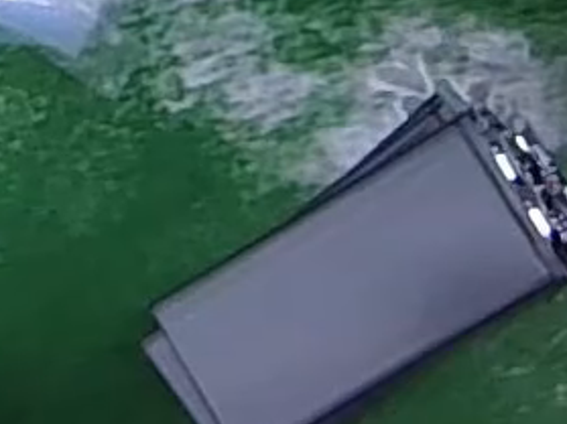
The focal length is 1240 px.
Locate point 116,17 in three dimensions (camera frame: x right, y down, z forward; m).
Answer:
(-0.043, -0.050, 0.327)

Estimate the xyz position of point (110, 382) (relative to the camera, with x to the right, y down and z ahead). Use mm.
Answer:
(-44, 44, 318)

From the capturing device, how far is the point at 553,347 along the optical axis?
30.5 cm

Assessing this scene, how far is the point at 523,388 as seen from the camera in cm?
30.5

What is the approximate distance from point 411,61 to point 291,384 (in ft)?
0.298

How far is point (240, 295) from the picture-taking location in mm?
284

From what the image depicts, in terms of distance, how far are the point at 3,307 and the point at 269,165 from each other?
0.077m

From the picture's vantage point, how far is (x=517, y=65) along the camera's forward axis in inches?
12.30

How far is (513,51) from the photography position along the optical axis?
0.312 meters

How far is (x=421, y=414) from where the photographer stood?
30.8 cm

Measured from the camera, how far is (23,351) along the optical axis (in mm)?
321

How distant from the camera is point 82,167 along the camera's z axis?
325 millimetres

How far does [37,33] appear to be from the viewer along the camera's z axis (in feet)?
1.081

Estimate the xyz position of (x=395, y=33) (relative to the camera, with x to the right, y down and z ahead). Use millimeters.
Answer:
(29, -45, 317)

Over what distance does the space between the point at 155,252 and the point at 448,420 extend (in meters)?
0.086
